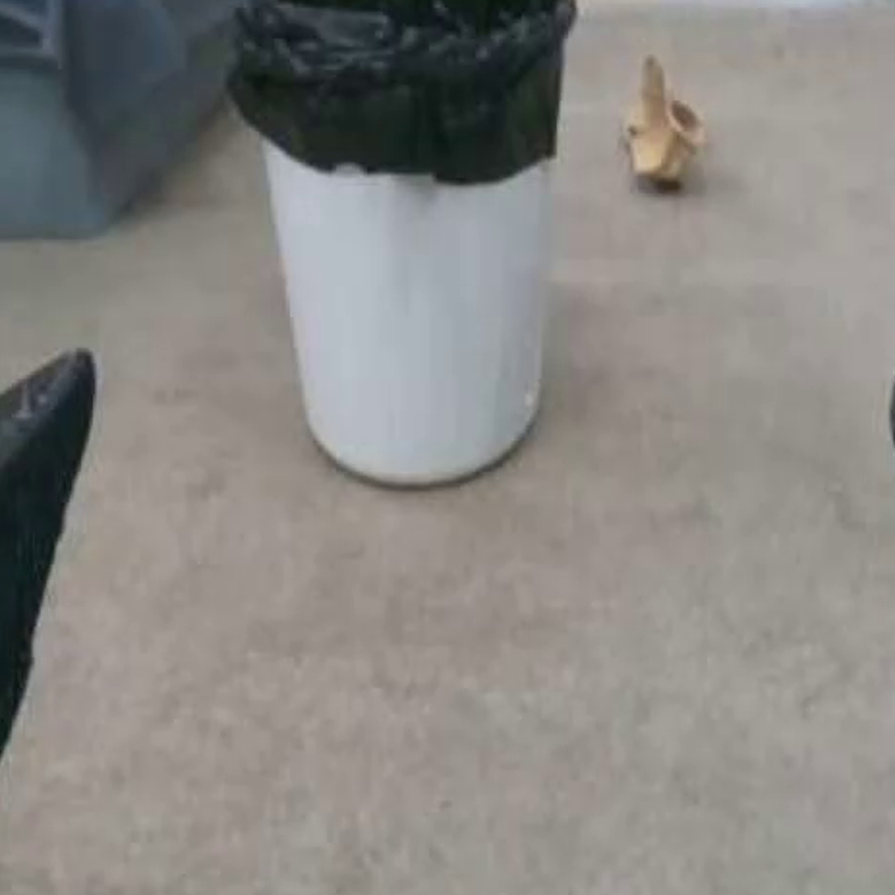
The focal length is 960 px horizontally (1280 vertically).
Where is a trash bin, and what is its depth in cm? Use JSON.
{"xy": [399, 78], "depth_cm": 57.8}
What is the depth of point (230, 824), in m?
0.516
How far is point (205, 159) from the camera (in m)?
1.273
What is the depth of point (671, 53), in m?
1.436
